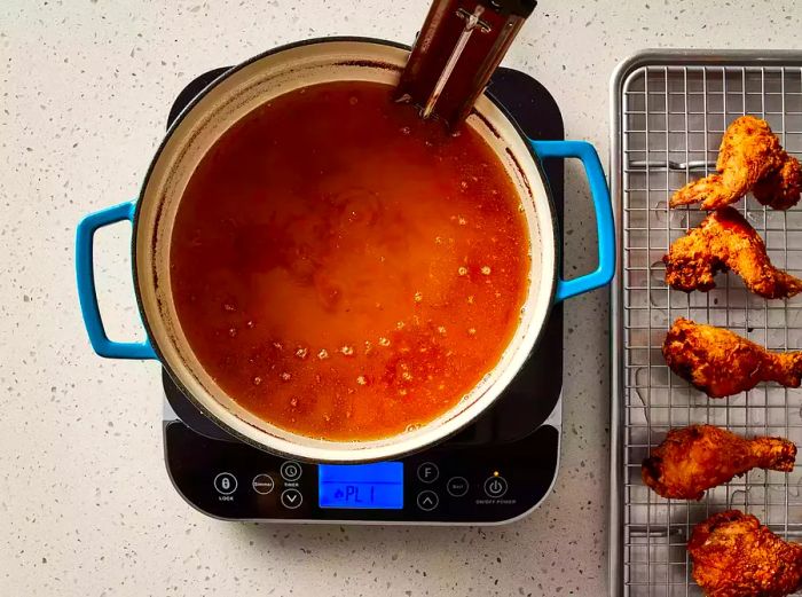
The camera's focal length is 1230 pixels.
Q1. What's the range from the camera to the white pot rim? Roughly is fine.
A1. Around 81 cm

Q2. Let me know the depth of the point at <621, 94>. Roughly is fine.
A2. Around 91 cm

Q3. What is the depth value of the cooking pot? Roughly is fine.
A3. Around 81 cm

Q4. Is the induction cooktop less than 46 cm away from where the picture was taken? (Y/N)
A4. N

Q5. distance the cooking pot located at <236, 107> and the white pot rim located at <290, 439>
Roughly is fine.
A5. Around 22 cm

Q6. What's the camera's distance to the blue pot handle located at <599, 209>? Roughly is fine.
A6. Around 81 cm

Q7. If I'm looking through this camera, how far away is the fried chicken piece located at <710, 460>? Roughly is fine.
A7. Around 87 cm

